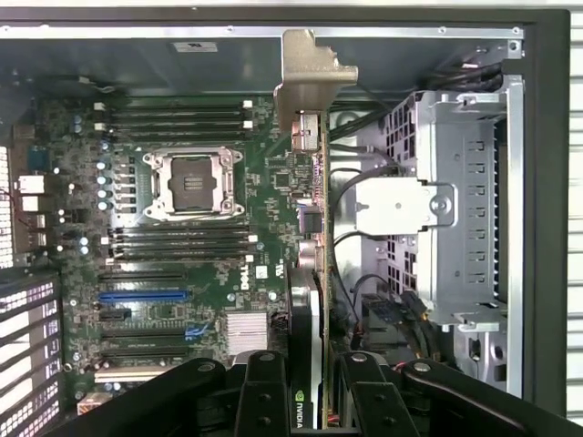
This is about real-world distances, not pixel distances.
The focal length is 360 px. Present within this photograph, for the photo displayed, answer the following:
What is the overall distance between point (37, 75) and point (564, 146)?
410mm

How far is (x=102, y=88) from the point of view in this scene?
0.345 metres

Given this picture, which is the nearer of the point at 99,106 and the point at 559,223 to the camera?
the point at 559,223

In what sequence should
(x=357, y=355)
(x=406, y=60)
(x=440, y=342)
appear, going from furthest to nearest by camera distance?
(x=440, y=342) > (x=406, y=60) > (x=357, y=355)

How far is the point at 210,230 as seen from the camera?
37.4 cm

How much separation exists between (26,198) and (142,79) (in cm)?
15.9

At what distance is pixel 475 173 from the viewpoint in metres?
0.303

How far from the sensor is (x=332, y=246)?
388 mm

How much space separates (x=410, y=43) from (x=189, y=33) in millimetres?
148

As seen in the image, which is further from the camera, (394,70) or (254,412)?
(394,70)

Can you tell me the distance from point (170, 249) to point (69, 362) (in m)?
0.163

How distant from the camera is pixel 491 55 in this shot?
26.6 centimetres

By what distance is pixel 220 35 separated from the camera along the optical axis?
0.226 meters

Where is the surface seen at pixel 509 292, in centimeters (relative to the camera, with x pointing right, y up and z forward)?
(14.9, -4.8, 24.2)

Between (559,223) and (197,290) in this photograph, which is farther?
(197,290)

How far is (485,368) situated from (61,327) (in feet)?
1.342

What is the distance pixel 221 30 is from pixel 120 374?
13.38 inches

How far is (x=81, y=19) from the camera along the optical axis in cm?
22.1

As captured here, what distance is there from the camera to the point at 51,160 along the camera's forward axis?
1.205 ft

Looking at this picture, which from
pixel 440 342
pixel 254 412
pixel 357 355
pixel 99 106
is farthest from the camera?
pixel 99 106

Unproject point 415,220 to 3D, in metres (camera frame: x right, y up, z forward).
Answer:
(0.106, 0.002, 0.303)

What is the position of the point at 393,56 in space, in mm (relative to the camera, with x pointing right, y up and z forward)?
(78, 127, 273)

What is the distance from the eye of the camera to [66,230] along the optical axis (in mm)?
369
